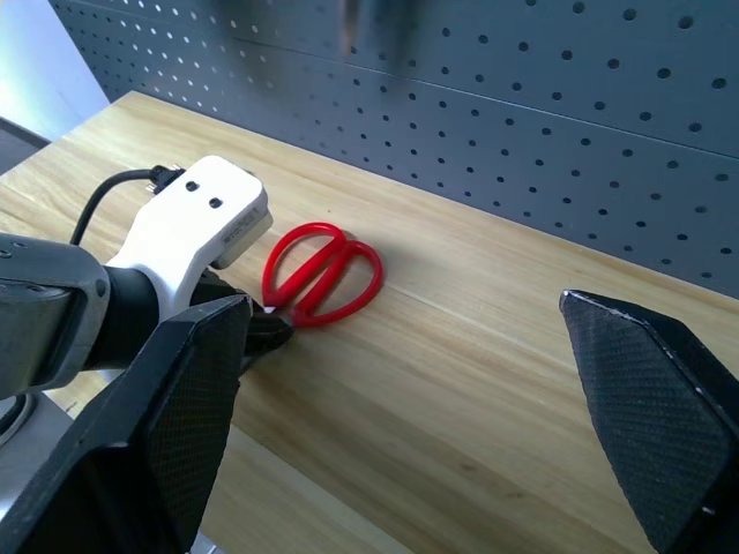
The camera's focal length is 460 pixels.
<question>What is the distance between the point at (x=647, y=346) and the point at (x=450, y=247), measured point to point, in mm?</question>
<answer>267 mm</answer>
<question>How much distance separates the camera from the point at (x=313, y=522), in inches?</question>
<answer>9.3 in</answer>
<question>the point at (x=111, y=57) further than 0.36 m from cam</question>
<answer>yes</answer>
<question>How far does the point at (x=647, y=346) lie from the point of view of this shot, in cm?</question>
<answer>7.4 cm</answer>
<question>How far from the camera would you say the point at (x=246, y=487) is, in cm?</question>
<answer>25.1 cm</answer>
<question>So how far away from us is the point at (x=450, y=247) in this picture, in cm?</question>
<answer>33.8 cm</answer>
